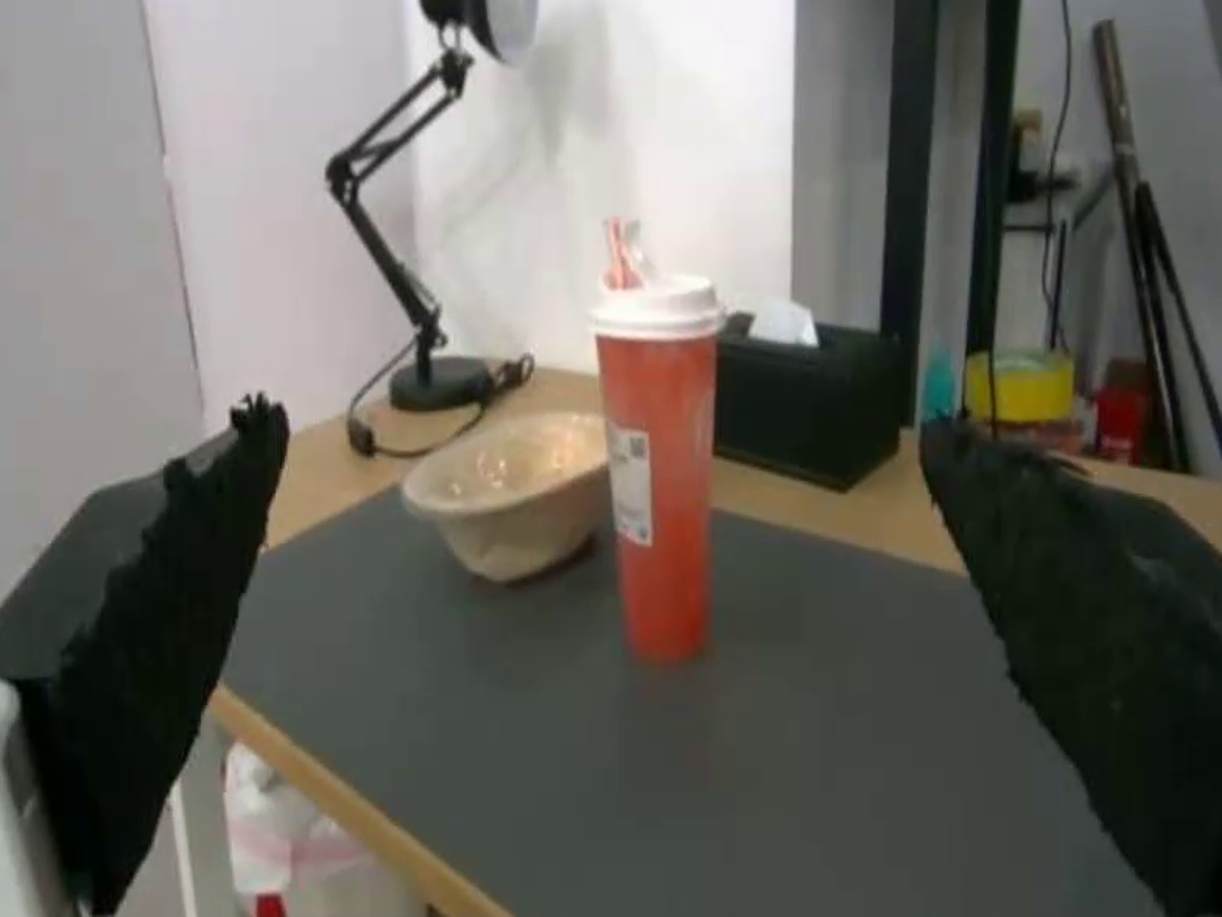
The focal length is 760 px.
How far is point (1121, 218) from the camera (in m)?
2.342
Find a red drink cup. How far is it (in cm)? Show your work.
Position in the image: (657, 463)
Edge pixels: (607, 439), (714, 443)
Apparent span = sqrt((714 - 607)^2 + (443 - 439)^2) = 107 px
Real span: about 6.9 cm
Depth = focal length * real span / apparent span = 760 * 6.9 / 107 = 49.0 cm
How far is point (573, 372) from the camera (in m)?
1.124
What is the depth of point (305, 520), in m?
0.744
